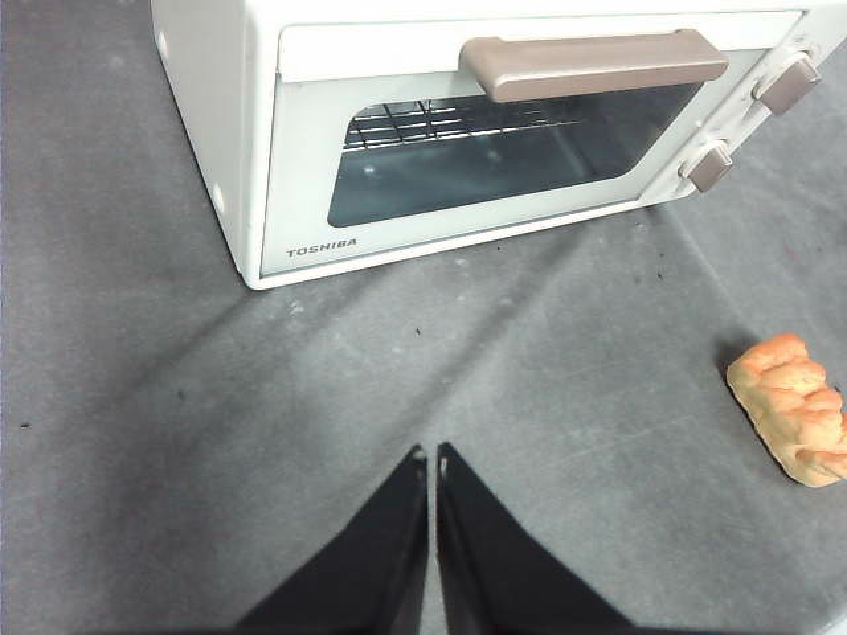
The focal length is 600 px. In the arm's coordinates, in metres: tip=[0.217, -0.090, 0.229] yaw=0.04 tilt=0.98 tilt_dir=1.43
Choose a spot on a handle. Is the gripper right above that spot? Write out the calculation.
Handle: pixel (536, 69)
Going straight down, the gripper lands at: (330, 604)
Gap right in the picture ≈ 0.046 m
Gap up in the picture ≈ 0.164 m
Picture right, in the arm's axes = (cos(yaw), sin(yaw)) = (cos(0.04), sin(0.04)) = (0.999, 0.040)
Picture up, in the arm's axes = (-sin(yaw), cos(yaw)) = (-0.040, 0.999)
Move = gap right × picture right + gap up × picture up = 0.046 × (0.999, 0.040) + 0.164 × (-0.040, 0.999) = (0.039, 0.166) m
Goal = tip + move = (0.217, -0.090) + (0.039, 0.166) = (0.256, 0.076) m
Distance to move = √(0.039² + 0.166²) = 0.171 m
Lined up (within 0.02 m)? 0.171 ≥ 0.02, so no
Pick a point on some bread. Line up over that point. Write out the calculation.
Bread: pixel (796, 413)
Going straight down, the gripper lands at: (330, 604)
Gap right in the picture ≈ 0.293 m
Gap up in the picture ≈ 0.119 m
Picture right, in the arm's axes = (cos(yaw), sin(yaw)) = (cos(0.04), sin(0.04)) = (0.999, 0.040)
Picture up, in the arm's axes = (-sin(yaw), cos(yaw)) = (-0.040, 0.999)
Move = gap right × picture right + gap up × picture up = 0.293 × (0.999, 0.040) + 0.119 × (-0.040, 0.999) = (0.288, 0.131) m
Goal = tip + move = (0.217, -0.090) + (0.288, 0.131) = (0.505, 0.041) m
Distance to move = √(0.288² + 0.131²) = 0.316 m
Lined up before the move (within 0.02 m)? 0.316 ≥ 0.02, so no
